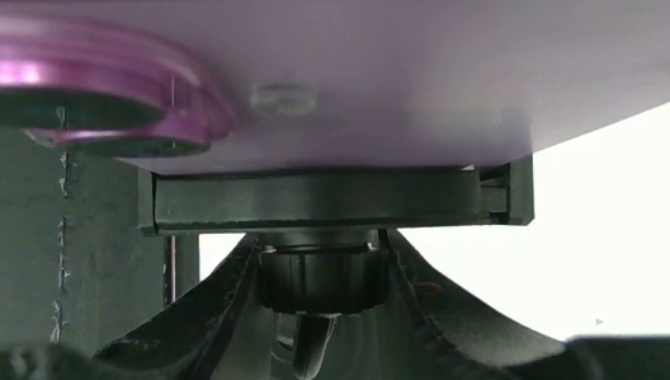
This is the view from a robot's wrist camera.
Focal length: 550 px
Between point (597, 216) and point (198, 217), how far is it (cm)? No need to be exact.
My estimate is 30 cm.

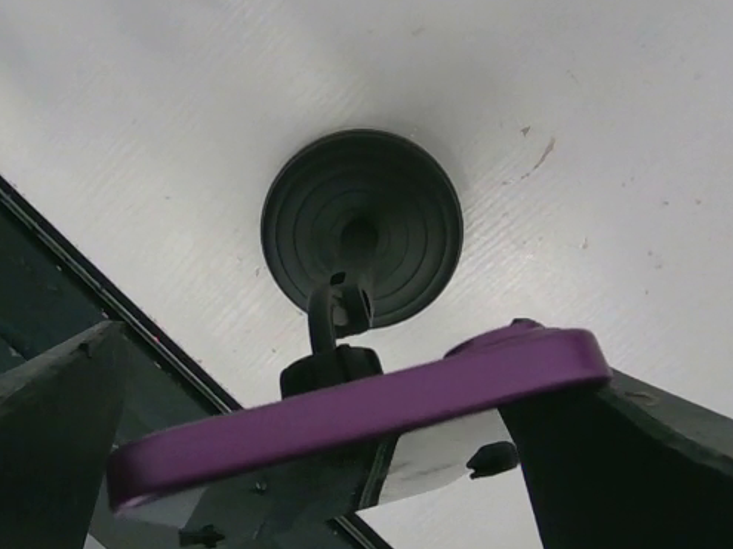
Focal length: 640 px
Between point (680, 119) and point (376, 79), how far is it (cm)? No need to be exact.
My estimate is 16 cm.

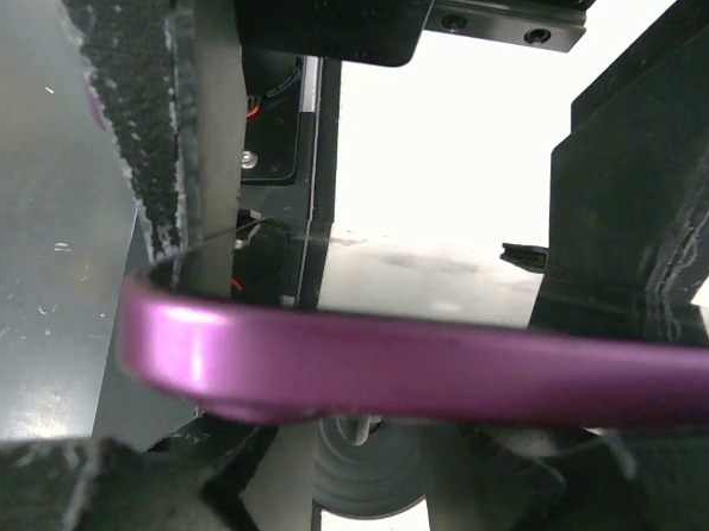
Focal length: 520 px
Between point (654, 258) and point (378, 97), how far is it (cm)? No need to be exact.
My estimate is 34 cm.

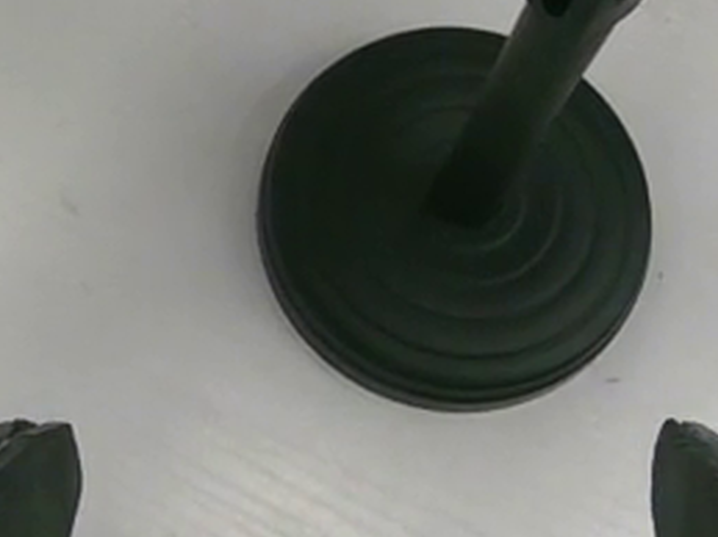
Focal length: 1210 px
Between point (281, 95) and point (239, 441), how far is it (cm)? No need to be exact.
My estimate is 10 cm.

